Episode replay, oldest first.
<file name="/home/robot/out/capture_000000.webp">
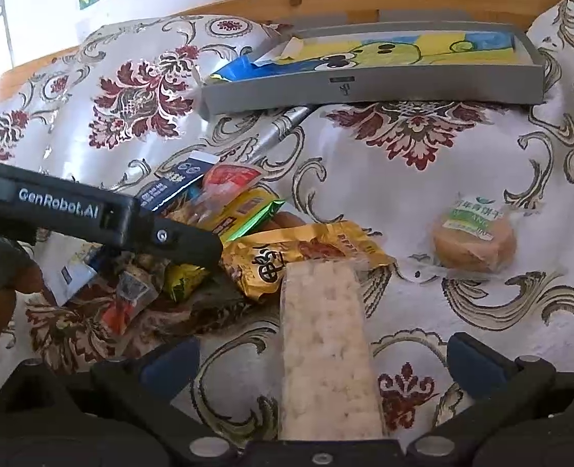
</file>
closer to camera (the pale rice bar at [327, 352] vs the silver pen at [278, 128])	the pale rice bar
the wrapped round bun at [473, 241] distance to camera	193mm
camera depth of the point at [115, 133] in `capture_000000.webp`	426mm
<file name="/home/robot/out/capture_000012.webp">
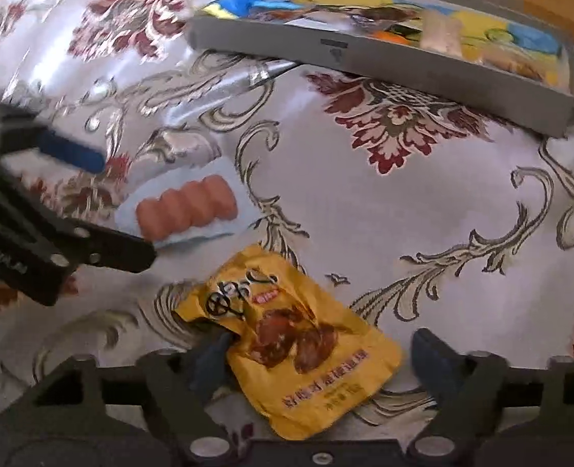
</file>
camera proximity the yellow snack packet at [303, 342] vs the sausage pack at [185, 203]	the yellow snack packet
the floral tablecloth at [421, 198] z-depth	211mm
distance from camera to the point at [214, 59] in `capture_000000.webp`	482mm
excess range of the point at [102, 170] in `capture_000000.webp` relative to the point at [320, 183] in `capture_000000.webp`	82mm
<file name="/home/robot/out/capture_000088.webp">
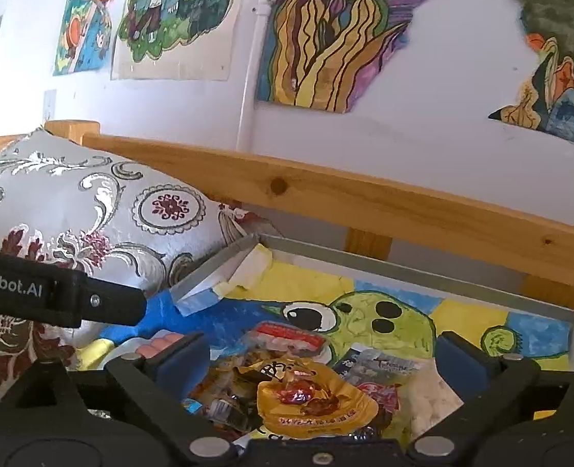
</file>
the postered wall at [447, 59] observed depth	374mm
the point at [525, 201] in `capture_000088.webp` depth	368mm
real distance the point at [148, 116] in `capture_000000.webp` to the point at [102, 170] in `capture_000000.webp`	92mm
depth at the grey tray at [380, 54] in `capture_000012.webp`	256mm
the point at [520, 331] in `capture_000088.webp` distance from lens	297mm
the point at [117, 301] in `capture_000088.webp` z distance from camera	164mm
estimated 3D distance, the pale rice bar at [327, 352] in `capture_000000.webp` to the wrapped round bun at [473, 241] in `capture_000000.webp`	110mm
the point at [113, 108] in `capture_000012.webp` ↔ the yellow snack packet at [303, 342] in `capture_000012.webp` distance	286mm
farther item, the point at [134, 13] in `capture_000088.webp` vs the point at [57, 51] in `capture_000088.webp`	the point at [57, 51] in `capture_000088.webp`
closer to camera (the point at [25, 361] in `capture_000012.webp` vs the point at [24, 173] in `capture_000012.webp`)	the point at [25, 361] in `capture_000012.webp`
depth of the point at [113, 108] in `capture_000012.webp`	317mm
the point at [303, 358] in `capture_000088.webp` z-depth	288mm
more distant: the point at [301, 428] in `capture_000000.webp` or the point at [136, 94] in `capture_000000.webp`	the point at [136, 94] in `capture_000000.webp`
